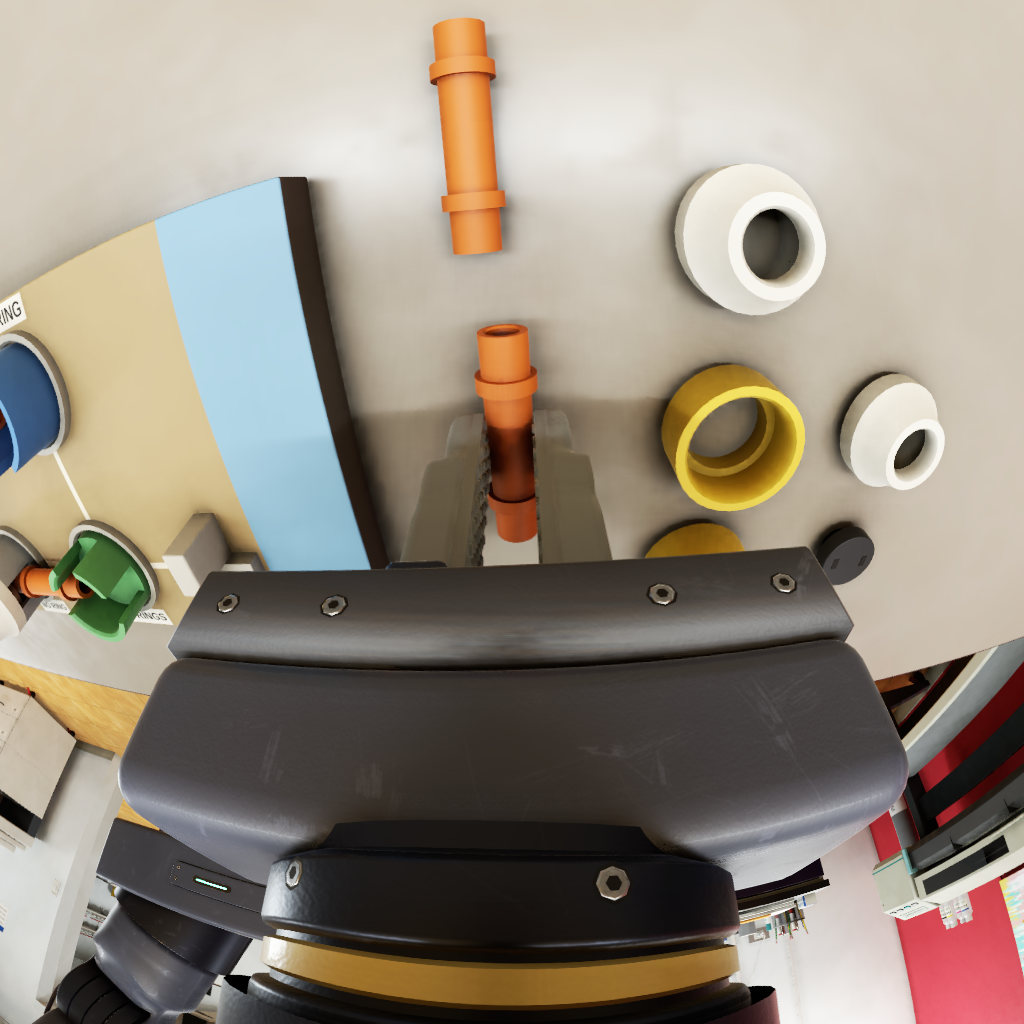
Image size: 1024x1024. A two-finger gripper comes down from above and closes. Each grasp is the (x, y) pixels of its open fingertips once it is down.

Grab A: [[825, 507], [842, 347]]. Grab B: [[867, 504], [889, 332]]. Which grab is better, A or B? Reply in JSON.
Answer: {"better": "B", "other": "slips"}

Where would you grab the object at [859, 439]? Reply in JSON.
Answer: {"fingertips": [[832, 487], [925, 359]]}

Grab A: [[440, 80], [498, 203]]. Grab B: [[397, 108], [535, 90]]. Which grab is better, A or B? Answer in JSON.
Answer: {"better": "B", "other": "too_narrow"}

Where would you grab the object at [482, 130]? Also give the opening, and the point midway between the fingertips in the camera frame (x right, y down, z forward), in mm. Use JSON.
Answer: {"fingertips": [[408, 145], [532, 132]], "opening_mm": 38, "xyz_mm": [-13, -112, 119]}

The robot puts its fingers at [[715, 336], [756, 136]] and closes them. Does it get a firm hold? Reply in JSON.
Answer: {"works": true}

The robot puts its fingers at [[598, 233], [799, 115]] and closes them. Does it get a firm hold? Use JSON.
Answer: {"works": false, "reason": "slips"}

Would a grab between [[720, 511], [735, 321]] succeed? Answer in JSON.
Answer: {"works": true}

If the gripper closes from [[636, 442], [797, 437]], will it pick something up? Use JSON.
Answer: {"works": true}

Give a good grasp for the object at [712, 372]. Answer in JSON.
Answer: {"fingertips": [[649, 481], [794, 368]]}

